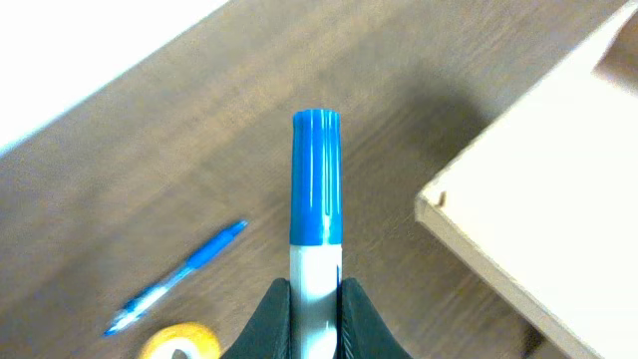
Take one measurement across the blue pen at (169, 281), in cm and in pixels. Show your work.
True span ≈ 14.8 cm
Opposite edges: (104, 334), (245, 220)
Span in the image = √((245 − 104)² + (334 − 220)²) = 181 px
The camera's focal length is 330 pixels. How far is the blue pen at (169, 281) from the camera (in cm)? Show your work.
Distance from the camera = focal length × true span / span in the image = 330 × 14.8 / 181 = 27.0 cm
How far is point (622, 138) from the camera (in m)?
0.206
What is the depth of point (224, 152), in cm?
30.9
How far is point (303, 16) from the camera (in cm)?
34.8
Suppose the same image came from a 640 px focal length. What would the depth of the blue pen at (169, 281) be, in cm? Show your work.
Distance from the camera = focal length × true span / span in the image = 640 × 14.8 / 181 = 52.3 cm
